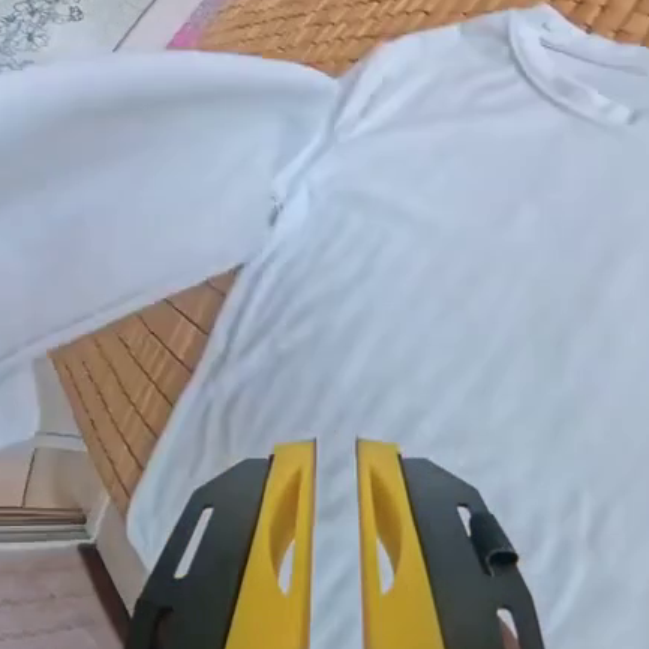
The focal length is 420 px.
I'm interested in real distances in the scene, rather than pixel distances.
- Pixel (631, 555) from pixel (182, 421), distance?
- 13.5 inches
- how far away is pixel (182, 421) from the camera in this shot
- 13.8 inches
- How far does pixel (156, 429) lie from the point of view of this shot?
- 14.9 inches
- How far does the camera sit from pixel (493, 357)?
- 8.5 inches
- So which is further, pixel (17, 621) or pixel (246, 414)?
- pixel (17, 621)
- Camera distance of pixel (631, 555)?
- 5.5 inches
- How far does pixel (17, 621) sit from pixel (246, 414)?
- 54.9 inches
